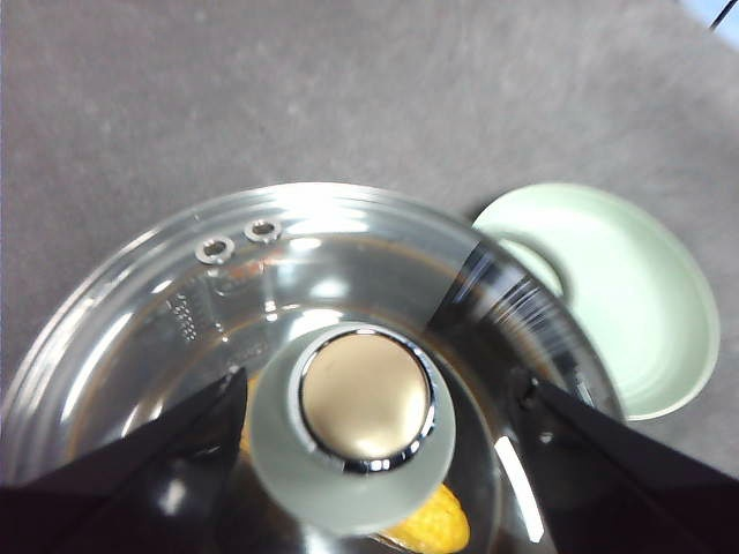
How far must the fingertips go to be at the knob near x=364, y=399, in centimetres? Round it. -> About 3 centimetres.
